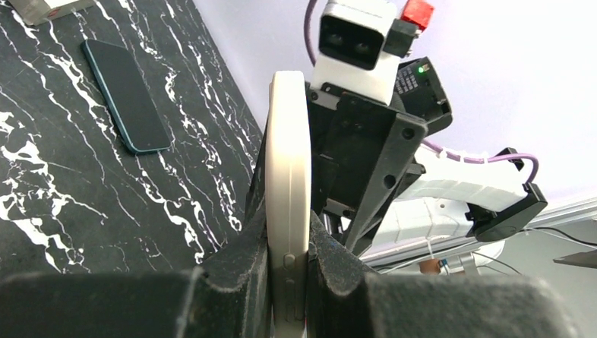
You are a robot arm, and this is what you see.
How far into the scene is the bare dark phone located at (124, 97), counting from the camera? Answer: I'd estimate 39.6cm.
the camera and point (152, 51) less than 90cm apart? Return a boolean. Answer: true
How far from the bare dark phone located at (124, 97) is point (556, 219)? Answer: About 86.9cm, straight-line.
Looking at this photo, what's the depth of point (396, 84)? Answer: 28.6cm, roughly.
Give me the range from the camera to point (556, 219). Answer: It's roughly 72.2cm from the lens.
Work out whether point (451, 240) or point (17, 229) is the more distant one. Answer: Point (451, 240) is the more distant one.
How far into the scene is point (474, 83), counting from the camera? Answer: It's roughly 66.3cm from the lens.
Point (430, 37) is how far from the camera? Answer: Close to 64.9cm.
